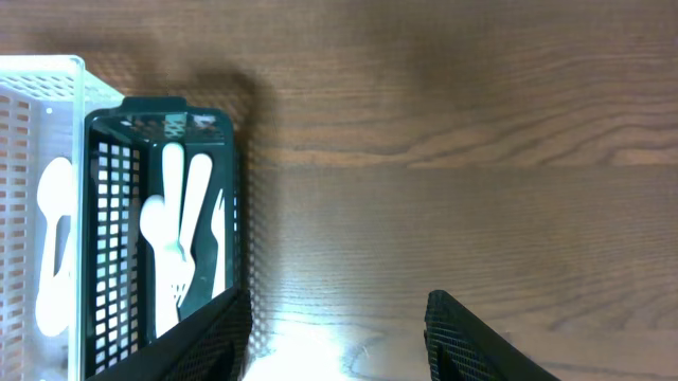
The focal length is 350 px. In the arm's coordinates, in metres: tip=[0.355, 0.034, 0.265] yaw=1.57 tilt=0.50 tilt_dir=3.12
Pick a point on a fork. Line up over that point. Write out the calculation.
Fork: at (215, 217)
Spot straight below the gripper: (334, 239)
Gap right in the image ≈ -0.125 m
Gap up in the image ≈ 0.024 m
Image right, in the arm's axes = (cos(yaw), sin(yaw)) = (cos(1.57), sin(1.57)) = (0.001, 1.000)
Image up, in the arm's axes = (-sin(yaw), cos(yaw)) = (-1.000, 0.001)
Move = gap right × image right + gap up × image up = -0.125 × (0.001, 1.000) + 0.024 × (-1.000, 0.001) = (-0.024, -0.125) m
Goal = tip + move = (0.355, 0.034) + (-0.024, -0.125) = (0.331, -0.091) m
Distance to move = √((-0.024)² + (-0.125)²) = 0.127 m
Lined up before moving (within 0.02 m)? 0.127 ≥ 0.02, so no
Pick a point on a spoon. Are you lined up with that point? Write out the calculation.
Spoon: at (154, 215)
Spot straight below the gripper: (334, 239)
Gap right in the image ≈ -0.185 m
Gap up in the image ≈ 0.026 m
Image right, in the arm's axes = (cos(yaw), sin(yaw)) = (cos(1.57), sin(1.57)) = (0.001, 1.000)
Image up, in the arm's axes = (-sin(yaw), cos(yaw)) = (-1.000, 0.001)
Move = gap right × image right + gap up × image up = -0.185 × (0.001, 1.000) + 0.026 × (-1.000, 0.001) = (-0.026, -0.185) m
Goal = tip + move = (0.355, 0.034) + (-0.026, -0.185) = (0.329, -0.151) m
Distance to move = √((-0.026)² + (-0.185)²) = 0.187 m
Lined up (within 0.02 m)? 0.187 ≥ 0.02, so no
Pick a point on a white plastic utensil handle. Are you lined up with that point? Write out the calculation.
White plastic utensil handle: at (201, 162)
Spot straight below the gripper: (334, 239)
Gap right in the image ≈ -0.140 m
Gap up in the image ≈ 0.081 m
Image right, in the arm's axes = (cos(yaw), sin(yaw)) = (cos(1.57), sin(1.57)) = (0.001, 1.000)
Image up, in the arm's axes = (-sin(yaw), cos(yaw)) = (-1.000, 0.001)
Move = gap right × image right + gap up × image up = -0.140 × (0.001, 1.000) + 0.081 × (-1.000, 0.001) = (-0.081, -0.140) m
Goal = tip + move = (0.355, 0.034) + (-0.081, -0.140) = (0.274, -0.106) m
Distance to move = √((-0.081)² + (-0.140)²) = 0.162 m
Lined up (within 0.02 m)? 0.162 ≥ 0.02, so no
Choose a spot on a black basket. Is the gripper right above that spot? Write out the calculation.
Black basket: at (130, 130)
Spot straight below the gripper: (334, 239)
Gap right in the image ≈ -0.192 m
Gap up in the image ≈ 0.105 m
Image right, in the arm's axes = (cos(yaw), sin(yaw)) = (cos(1.57), sin(1.57)) = (0.001, 1.000)
Image up, in the arm's axes = (-sin(yaw), cos(yaw)) = (-1.000, 0.001)
Move = gap right × image right + gap up × image up = -0.192 × (0.001, 1.000) + 0.105 × (-1.000, 0.001) = (-0.105, -0.192) m
Goal = tip + move = (0.355, 0.034) + (-0.105, -0.192) = (0.250, -0.158) m
Distance to move = √((-0.105)² + (-0.192)²) = 0.219 m
Lined up (within 0.02 m)? 0.219 ≥ 0.02, so no
